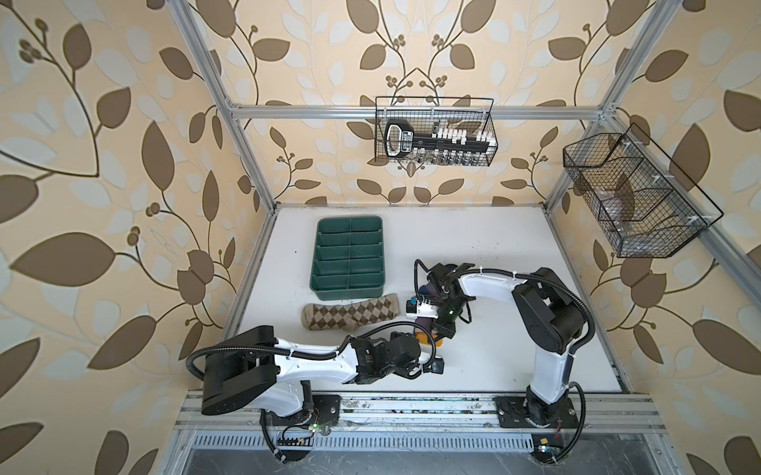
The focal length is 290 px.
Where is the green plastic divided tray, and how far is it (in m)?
(348, 262), 0.970 m
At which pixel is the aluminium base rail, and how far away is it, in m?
(325, 422), 0.732 m
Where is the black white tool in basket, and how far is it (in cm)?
(401, 140), 85.1 cm
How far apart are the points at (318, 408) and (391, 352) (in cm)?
30.5
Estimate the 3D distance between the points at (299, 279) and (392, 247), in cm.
35.6
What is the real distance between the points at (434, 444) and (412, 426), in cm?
6.3
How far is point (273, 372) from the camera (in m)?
0.435
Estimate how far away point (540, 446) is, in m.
0.717
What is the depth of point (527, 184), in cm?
117.9
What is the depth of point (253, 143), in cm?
104.7
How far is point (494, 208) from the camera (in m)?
1.221
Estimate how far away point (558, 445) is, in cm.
70.5
